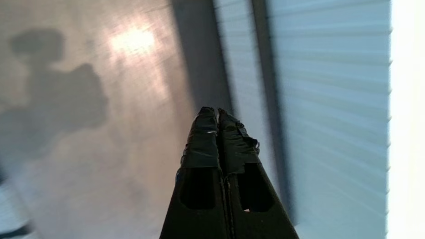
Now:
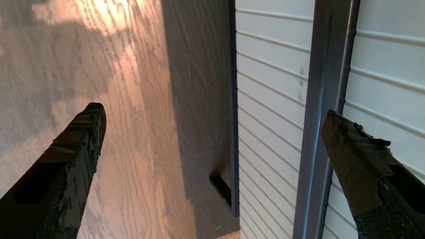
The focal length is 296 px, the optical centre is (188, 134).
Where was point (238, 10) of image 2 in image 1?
[223, 14]
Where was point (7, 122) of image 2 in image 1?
[81, 114]
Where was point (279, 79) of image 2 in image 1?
[250, 49]
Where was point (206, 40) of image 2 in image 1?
[210, 43]
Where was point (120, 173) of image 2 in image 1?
[159, 149]
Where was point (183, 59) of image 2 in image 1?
[196, 59]
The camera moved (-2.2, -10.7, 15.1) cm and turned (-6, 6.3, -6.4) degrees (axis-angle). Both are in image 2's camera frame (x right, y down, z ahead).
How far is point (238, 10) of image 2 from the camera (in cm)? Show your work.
Same point in image 1: (223, 14)
Lens distortion: small
Corrected for the turn = (223, 14) rotated by (6, -6.3, 6.4) degrees = (207, -19)
Shift in x = 207 - 238 = -31 px
Pixels from centre = 207 - 188 = 19 px
Depth = (focal length * move right - pixels from centre * move ahead) / shift = (296 * (-2.2) - 19 * 15.1) / (-31) = (-651.2 - 286.9) / (-31) = -938.1 / (-31) = 30.3 cm
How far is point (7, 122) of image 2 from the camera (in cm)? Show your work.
Same point in image 1: (81, 114)
Lens distortion: small
Corrected for the turn = (81, 114) rotated by (6, -6.3, 6.4) degrees = (46, 66)
Shift in y = 66 - 122 = -56 px
Pixels from centre = 66 - 134 = -68 px
Depth = (focal length * move down - pixels from centre * move ahead) / shift = (296 * (-10.7) - (-68) * 15.1) / (-56) = (-3167.2 - (-1026.8)) / (-56) = -2140.4 / (-56) = 38.2 cm
